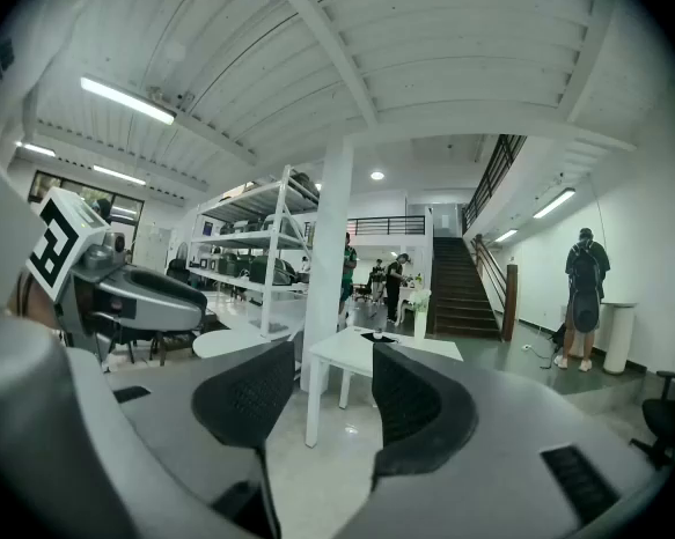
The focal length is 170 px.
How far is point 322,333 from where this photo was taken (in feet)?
5.078

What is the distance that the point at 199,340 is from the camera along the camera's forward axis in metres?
0.926

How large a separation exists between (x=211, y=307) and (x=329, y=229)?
1650 millimetres

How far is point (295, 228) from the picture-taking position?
144.6cm

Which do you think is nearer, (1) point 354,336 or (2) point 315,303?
(1) point 354,336

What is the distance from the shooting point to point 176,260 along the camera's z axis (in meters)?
1.967

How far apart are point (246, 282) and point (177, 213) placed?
503.3cm

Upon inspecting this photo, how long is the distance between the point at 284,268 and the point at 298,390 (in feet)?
4.043

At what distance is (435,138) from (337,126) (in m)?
4.634

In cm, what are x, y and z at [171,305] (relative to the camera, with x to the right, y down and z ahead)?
(-14.9, 3.5, 12.2)

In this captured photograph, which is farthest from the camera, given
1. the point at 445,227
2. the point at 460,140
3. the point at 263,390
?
the point at 445,227

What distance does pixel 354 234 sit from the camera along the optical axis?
294.15 inches

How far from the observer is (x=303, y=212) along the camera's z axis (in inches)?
74.82

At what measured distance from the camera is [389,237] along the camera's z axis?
6.723 m

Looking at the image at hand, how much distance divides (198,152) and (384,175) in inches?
245.98

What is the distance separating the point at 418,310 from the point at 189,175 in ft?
15.373

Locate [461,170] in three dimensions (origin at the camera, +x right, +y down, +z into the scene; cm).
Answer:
(453.7, -353.1, 505.7)

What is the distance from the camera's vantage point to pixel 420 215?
6.279m

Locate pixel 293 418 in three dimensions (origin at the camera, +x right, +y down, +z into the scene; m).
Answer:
(-0.350, 1.224, 1.180)

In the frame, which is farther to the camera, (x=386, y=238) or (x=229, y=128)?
(x=386, y=238)

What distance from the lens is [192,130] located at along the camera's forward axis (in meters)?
1.445

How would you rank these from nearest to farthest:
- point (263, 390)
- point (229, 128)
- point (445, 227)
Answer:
1. point (263, 390)
2. point (229, 128)
3. point (445, 227)

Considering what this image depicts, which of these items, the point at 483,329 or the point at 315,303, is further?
the point at 483,329
